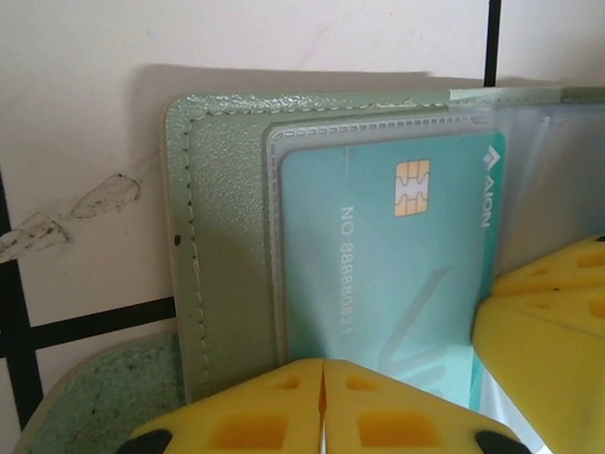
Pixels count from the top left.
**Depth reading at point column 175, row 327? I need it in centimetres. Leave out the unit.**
8.4

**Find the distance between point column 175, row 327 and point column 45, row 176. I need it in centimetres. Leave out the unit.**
3.3

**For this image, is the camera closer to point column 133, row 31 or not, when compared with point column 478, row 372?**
Yes

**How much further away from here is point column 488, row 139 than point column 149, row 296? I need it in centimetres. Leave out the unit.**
2.2

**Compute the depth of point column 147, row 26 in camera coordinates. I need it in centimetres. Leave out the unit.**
6.9

